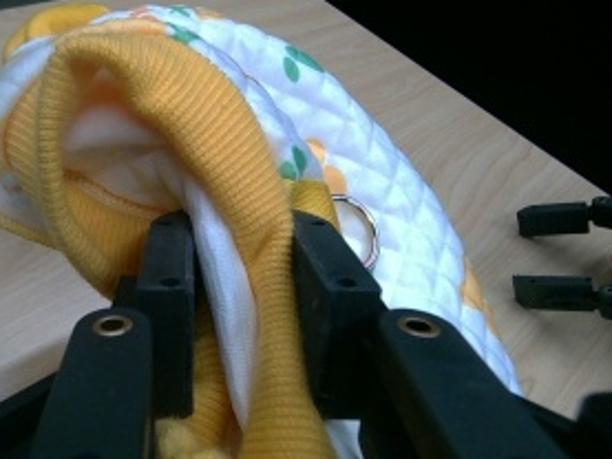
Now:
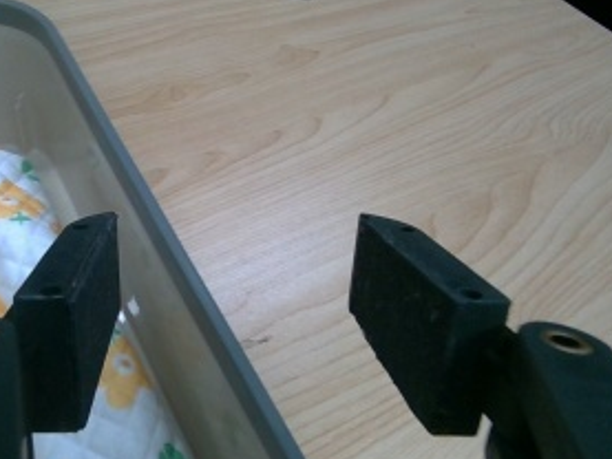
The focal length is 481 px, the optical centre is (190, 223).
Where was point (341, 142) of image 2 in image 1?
hidden
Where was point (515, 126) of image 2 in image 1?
hidden
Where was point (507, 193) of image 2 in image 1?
hidden
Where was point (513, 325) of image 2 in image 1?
hidden
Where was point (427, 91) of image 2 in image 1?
hidden
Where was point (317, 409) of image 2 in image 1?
out of view
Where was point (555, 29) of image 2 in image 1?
[385, 76]
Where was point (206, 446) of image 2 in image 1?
out of view
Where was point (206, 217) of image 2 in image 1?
[12, 321]
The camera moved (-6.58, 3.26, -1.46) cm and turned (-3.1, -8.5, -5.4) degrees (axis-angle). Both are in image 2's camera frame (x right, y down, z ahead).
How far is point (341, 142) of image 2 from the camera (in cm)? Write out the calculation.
Same point in image 1: hidden, so can't triangulate
Estimated depth: about 31.6 cm
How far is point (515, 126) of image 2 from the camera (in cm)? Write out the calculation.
Same point in image 1: hidden, so can't triangulate
Estimated depth: about 34.5 cm
